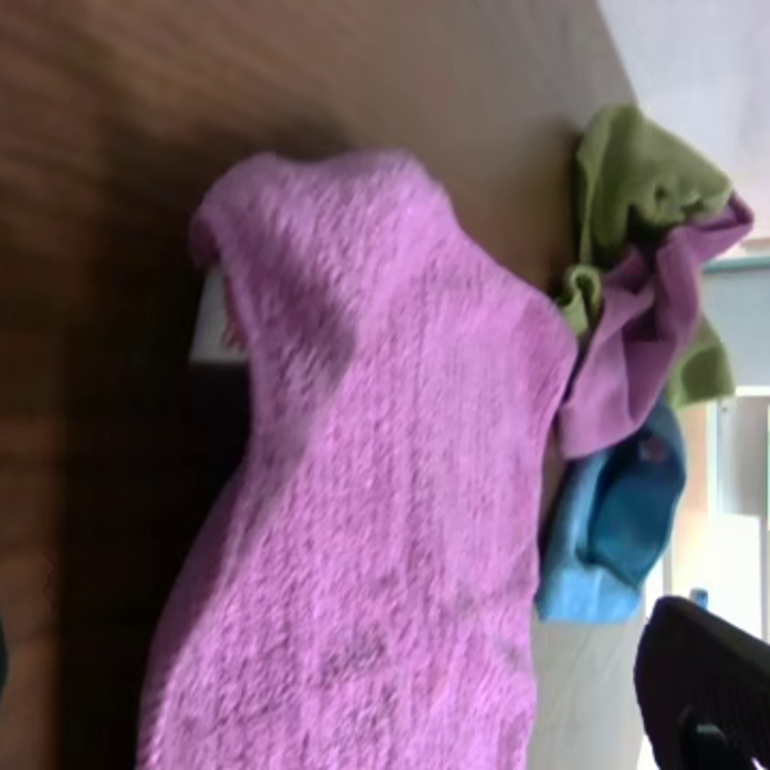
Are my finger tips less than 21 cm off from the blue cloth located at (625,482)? no
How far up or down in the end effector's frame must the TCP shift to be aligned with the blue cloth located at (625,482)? down by 19.7 cm
